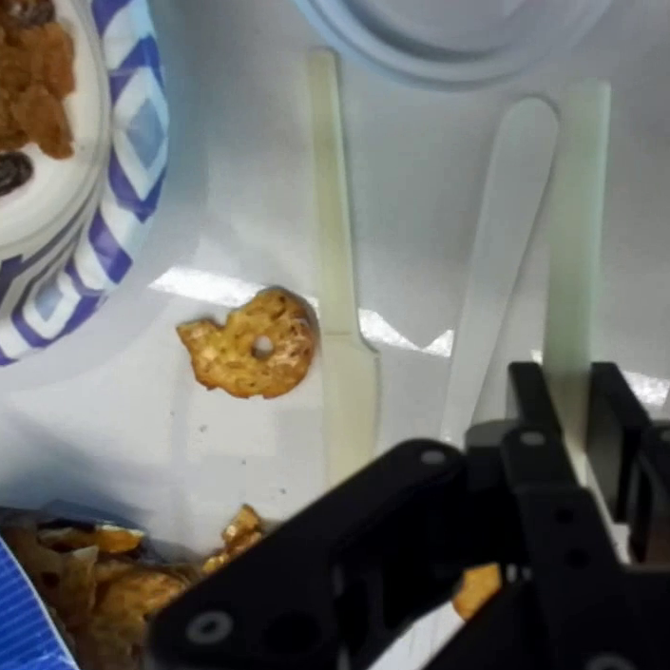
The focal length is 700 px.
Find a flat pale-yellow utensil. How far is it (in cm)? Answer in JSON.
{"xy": [338, 248], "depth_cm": 20.7}
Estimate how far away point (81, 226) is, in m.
0.181
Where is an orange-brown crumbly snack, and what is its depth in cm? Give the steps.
Location: (234, 354)
Edges: (194, 375), (316, 324)
Span in the image = sqrt((316 - 194)^2 + (375 - 324)^2) = 132 px
Physical span: about 4.2 cm
Depth = focal length * physical span / span in the image = 700 * 4.2 / 132 = 22.3 cm
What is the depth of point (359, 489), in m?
0.110
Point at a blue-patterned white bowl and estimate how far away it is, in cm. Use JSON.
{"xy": [139, 134], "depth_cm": 16.4}
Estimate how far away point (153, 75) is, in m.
0.161
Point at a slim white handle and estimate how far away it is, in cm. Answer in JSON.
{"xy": [498, 257], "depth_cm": 21.0}
